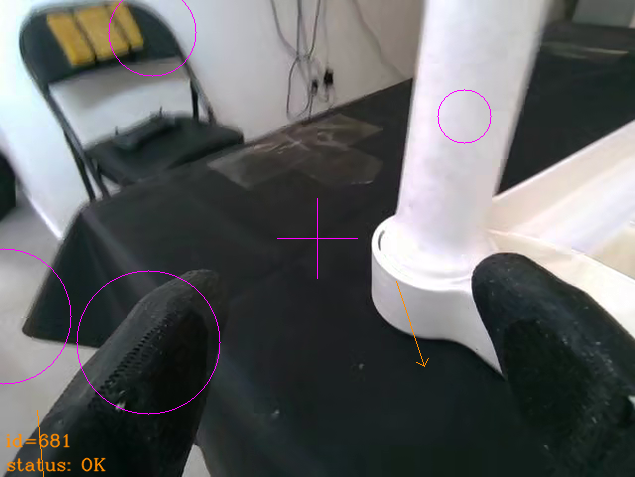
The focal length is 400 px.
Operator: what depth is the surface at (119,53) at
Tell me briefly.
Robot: The range from the camera to the surface at (119,53) is 1027 millimetres.
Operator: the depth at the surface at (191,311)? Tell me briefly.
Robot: From the viewpoint of this photo, the surface at (191,311) is 77 millimetres away.
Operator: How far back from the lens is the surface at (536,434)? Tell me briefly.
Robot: In camera coordinates, the surface at (536,434) has a depth of 74 millimetres.
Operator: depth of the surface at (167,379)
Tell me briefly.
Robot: Along the camera's viewing axis, the surface at (167,379) is 67 millimetres out.
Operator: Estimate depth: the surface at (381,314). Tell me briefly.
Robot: Relative to the camera, the surface at (381,314) sits at a depth of 188 millimetres.
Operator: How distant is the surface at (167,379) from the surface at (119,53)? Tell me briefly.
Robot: The Euclidean distance from the surface at (119,53) to the surface at (167,379) measures 1179 millimetres.
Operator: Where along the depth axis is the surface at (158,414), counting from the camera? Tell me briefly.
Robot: The depth of the surface at (158,414) is 64 millimetres.
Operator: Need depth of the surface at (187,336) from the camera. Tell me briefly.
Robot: From where the picture was taken, the surface at (187,336) is about 73 millimetres away.
